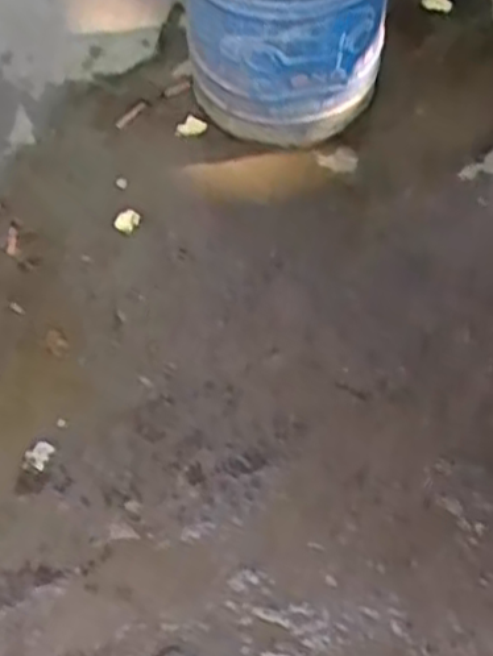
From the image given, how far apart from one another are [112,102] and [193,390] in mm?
485

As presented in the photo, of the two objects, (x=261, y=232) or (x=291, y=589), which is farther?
(x=261, y=232)

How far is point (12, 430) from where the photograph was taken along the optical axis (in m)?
1.102

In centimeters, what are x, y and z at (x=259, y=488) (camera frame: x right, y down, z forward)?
(1.4, 18.1, 104.3)

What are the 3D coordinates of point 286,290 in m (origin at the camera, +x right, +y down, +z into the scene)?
(0.051, -0.048, 1.158)

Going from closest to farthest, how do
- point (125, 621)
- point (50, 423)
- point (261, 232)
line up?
point (125, 621), point (50, 423), point (261, 232)

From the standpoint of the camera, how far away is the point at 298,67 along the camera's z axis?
1.150m

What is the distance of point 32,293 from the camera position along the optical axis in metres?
1.182

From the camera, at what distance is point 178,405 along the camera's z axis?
108.4 centimetres

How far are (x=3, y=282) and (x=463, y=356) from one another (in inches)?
23.25

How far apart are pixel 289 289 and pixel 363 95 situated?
0.944ft

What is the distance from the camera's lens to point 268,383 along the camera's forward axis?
44.05 inches

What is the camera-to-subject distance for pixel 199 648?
955 millimetres

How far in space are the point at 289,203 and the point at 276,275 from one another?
13.8cm

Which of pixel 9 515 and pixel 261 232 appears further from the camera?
pixel 261 232

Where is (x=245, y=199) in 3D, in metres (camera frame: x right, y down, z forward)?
(-0.001, -0.176, 1.255)

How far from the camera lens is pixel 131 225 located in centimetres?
121.8

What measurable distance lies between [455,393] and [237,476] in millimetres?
279

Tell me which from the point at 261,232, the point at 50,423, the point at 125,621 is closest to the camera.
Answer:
the point at 125,621

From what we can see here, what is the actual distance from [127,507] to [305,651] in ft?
0.821

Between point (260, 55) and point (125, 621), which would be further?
point (260, 55)

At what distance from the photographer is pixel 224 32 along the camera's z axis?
3.699 ft

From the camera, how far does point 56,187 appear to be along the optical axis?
49.63 inches
